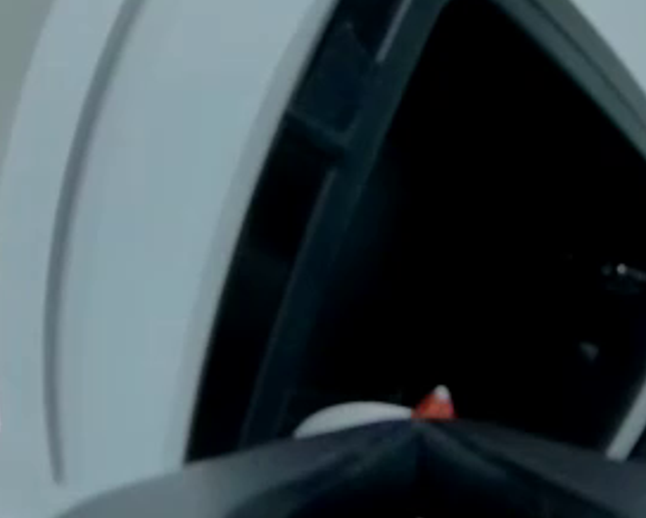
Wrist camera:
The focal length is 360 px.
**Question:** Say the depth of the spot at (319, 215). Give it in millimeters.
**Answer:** Approx. 121 mm.

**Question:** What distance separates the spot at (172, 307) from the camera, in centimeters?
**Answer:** Approx. 49.1 cm.

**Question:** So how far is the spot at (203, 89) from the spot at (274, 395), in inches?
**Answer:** Approx. 16.4 in.

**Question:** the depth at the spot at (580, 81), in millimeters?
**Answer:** Approx. 128 mm.

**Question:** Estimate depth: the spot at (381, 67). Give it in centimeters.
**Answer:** Approx. 10.9 cm.

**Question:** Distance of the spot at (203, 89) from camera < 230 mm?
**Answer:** No.

